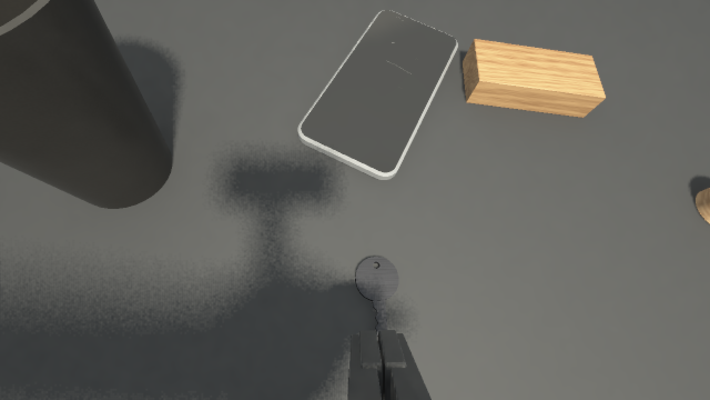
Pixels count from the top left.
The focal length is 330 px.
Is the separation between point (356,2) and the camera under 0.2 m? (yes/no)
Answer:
No
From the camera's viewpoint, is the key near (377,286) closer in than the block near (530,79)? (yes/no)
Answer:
Yes
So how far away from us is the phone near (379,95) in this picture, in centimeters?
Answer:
Approximately 23.5 cm
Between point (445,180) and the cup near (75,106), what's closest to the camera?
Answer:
The cup near (75,106)
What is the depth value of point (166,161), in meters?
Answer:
Approximately 0.194 m
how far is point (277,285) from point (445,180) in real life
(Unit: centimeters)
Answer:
Approximately 12.6 cm
